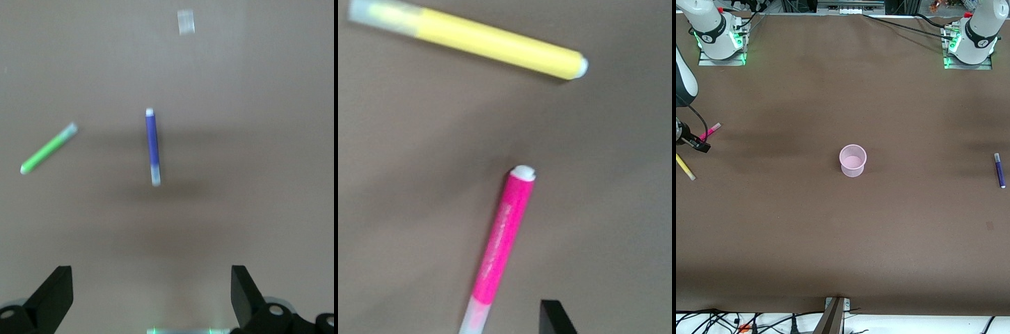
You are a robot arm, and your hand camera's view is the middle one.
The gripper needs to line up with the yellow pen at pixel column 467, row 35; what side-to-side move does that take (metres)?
right 0.018 m
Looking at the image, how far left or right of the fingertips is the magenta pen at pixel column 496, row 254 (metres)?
right 0.040 m
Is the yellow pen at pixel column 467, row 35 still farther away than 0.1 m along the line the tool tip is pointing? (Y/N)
N
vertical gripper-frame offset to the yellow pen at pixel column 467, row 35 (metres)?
up 0.123 m
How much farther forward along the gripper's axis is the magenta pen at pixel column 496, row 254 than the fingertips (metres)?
0.095 m
